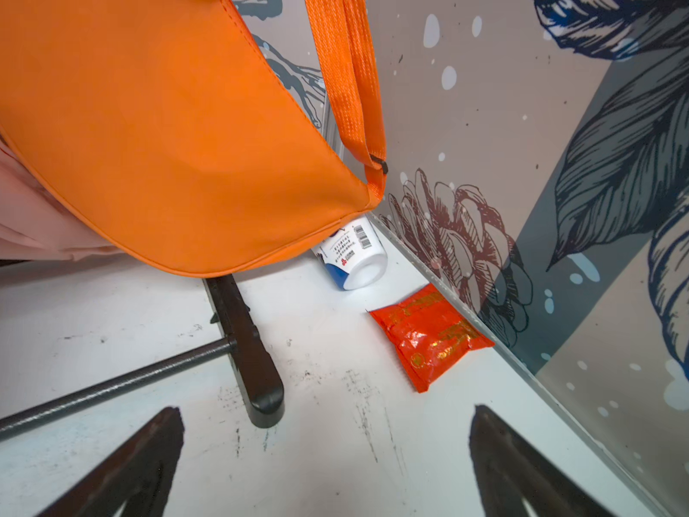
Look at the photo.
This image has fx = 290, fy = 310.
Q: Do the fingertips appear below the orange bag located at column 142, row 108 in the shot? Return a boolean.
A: True.
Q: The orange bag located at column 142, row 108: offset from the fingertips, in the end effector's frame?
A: The gripper should go 111 millimeters left, 84 millimeters up and 128 millimeters forward.
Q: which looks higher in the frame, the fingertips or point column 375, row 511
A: In the frame, the fingertips appear higher than point column 375, row 511.
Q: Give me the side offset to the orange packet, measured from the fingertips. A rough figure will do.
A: It's 98 millimeters right.
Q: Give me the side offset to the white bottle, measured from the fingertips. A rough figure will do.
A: It's 26 millimeters right.
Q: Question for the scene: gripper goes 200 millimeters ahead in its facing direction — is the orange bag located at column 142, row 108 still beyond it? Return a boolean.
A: false
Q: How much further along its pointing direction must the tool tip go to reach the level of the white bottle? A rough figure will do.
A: The white bottle: 207 millimeters.
